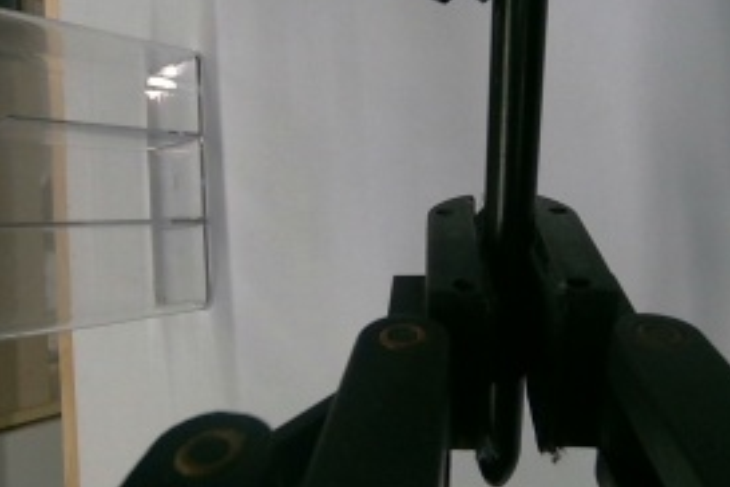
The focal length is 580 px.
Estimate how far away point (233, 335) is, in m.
0.268
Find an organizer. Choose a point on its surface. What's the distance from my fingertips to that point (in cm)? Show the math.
Where the fingertips would meet: pixel (489, 244), depth ≈ 11.2 cm
Organizer: pixel (54, 212), depth ≈ 22.8 cm
Ahead = object depth - fingertip depth = 22.8 - 11.2 = 11.6 cm
Right of the fingertips ≈ -16.1 cm
Down from the fingertips ≈ -0.6 cm
Distance = sqrt(ahead^2 + right^2 + down^2) = sqrt(11.6^2 + (-16.1)^2 + (-0.6)^2) = 19.9 cm
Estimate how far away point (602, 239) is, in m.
0.155
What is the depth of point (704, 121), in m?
0.138
